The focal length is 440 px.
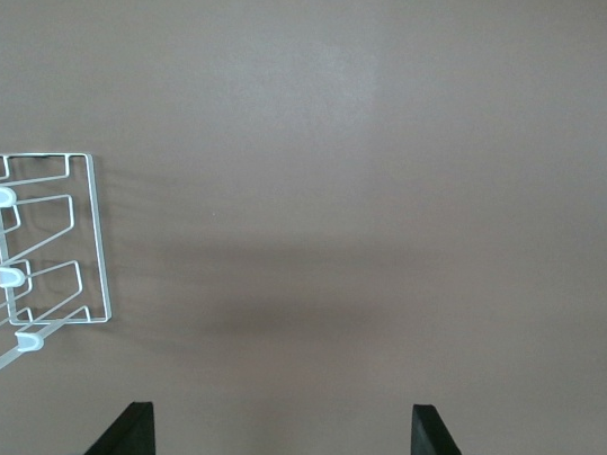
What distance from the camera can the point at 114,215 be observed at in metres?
0.582

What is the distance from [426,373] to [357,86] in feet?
1.351

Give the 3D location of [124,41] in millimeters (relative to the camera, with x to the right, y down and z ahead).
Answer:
(-218, -227, 544)

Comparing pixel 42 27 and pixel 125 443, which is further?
pixel 42 27

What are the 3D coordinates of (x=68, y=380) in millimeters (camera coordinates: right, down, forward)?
(-341, 221, 626)

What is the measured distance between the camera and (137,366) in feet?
2.040

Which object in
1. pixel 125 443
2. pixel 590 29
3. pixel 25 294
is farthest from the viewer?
pixel 25 294

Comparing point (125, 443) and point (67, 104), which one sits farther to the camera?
point (67, 104)

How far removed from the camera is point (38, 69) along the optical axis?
55.0cm

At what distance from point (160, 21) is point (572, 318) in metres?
0.679

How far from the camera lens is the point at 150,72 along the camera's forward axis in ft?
1.804

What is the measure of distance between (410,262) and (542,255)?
7.24 inches

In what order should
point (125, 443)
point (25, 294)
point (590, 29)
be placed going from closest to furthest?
point (125, 443) → point (590, 29) → point (25, 294)

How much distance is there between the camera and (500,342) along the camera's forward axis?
0.615 m

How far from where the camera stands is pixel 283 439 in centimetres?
64.4

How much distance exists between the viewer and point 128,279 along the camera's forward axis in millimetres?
598

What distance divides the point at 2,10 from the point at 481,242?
2.186 ft

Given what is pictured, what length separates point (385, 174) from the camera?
57.2 cm

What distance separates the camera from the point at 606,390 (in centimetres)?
62.9

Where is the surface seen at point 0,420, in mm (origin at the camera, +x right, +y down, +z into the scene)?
(-447, 285, 638)

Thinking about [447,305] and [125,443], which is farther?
[447,305]

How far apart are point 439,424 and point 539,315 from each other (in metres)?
0.566

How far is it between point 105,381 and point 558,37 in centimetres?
76.3
